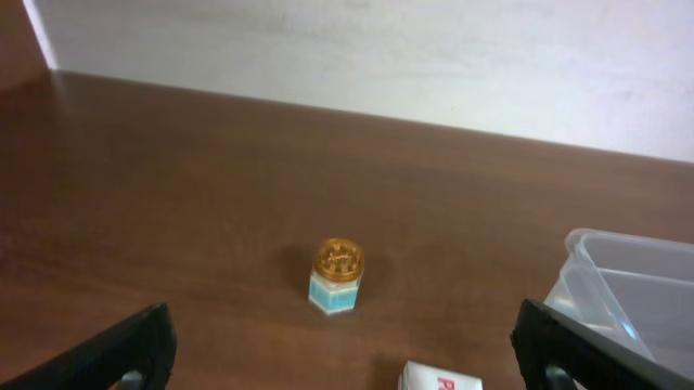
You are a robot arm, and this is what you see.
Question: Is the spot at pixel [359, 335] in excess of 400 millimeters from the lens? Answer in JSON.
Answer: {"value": false}

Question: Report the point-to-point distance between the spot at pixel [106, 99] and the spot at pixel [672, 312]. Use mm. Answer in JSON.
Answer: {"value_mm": 750}

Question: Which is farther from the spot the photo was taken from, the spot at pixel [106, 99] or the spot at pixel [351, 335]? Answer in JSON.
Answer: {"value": "spot at pixel [106, 99]"}

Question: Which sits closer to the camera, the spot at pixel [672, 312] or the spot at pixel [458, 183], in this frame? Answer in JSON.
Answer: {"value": "spot at pixel [672, 312]"}

